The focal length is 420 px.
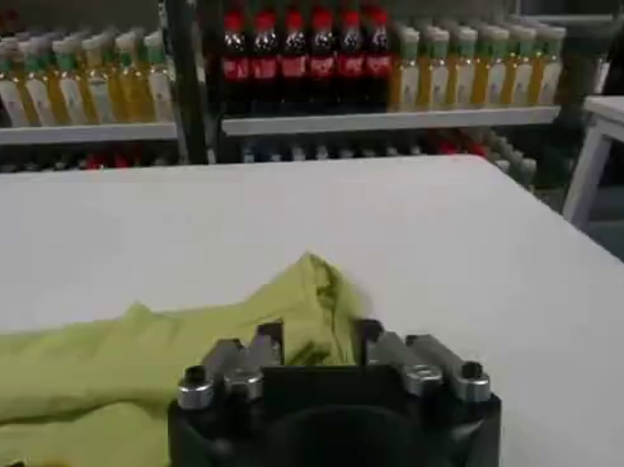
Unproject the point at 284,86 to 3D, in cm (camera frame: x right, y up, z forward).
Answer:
(-7.2, 37.3, 108.0)

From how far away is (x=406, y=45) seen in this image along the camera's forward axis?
1037 millimetres

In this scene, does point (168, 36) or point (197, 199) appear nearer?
point (197, 199)

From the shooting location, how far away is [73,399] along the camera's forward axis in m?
0.238

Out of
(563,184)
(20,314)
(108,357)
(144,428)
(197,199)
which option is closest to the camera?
(144,428)

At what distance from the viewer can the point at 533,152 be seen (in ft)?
4.131

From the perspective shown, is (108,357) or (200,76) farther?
(200,76)

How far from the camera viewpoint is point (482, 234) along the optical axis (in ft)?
1.430

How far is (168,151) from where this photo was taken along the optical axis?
1.276 m

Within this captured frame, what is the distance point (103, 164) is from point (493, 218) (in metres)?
1.073

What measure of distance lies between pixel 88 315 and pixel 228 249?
0.445ft

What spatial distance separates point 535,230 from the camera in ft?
1.443

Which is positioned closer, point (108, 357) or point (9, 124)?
point (108, 357)

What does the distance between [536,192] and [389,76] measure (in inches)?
22.49

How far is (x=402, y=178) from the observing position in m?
0.565

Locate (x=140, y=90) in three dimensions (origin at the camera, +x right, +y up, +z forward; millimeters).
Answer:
(-429, 357, 1052)

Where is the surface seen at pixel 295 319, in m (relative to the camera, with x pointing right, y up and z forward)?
(-0.011, -0.058, 0.284)

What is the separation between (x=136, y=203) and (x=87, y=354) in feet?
0.833

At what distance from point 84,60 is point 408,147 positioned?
909mm

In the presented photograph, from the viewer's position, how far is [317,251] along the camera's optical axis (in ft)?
1.338

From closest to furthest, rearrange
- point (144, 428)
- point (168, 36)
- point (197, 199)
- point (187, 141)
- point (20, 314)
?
point (144, 428)
point (20, 314)
point (197, 199)
point (168, 36)
point (187, 141)

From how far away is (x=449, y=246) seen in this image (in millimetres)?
414

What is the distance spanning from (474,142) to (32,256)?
3.858 ft
